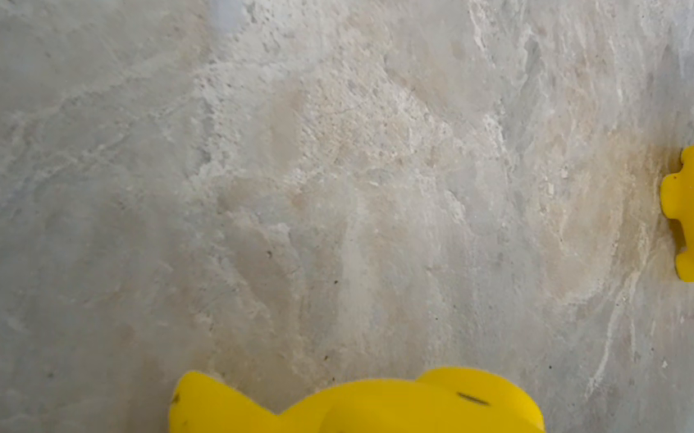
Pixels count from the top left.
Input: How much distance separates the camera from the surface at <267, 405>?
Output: approx. 6.1 inches
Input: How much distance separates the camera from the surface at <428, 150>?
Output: approx. 8.0 inches
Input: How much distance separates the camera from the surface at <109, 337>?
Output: approx. 5.2 inches
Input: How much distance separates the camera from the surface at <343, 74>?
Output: approx. 7.0 inches
